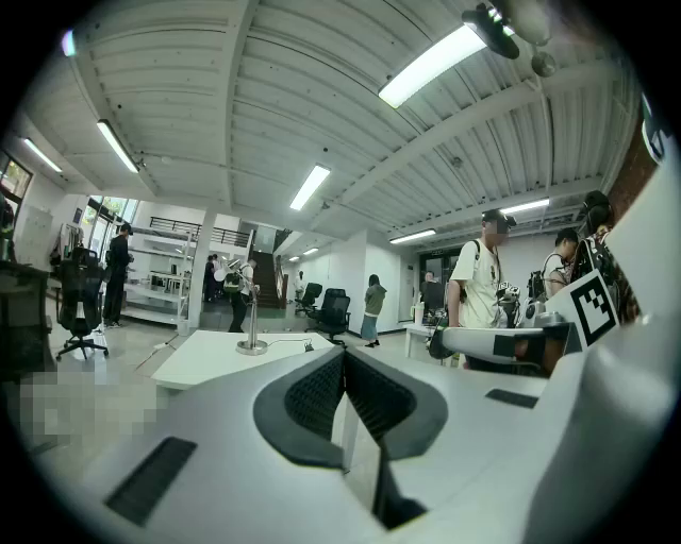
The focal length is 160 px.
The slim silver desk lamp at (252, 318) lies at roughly 0.7 meters from the camera.
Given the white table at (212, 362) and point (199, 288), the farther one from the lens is point (199, 288).
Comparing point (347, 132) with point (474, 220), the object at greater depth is point (474, 220).
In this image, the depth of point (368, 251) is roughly 4.0 meters.
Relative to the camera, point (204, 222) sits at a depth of 2.8 meters.
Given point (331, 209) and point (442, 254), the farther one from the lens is point (442, 254).
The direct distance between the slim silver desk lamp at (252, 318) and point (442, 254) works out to 5.5 meters.
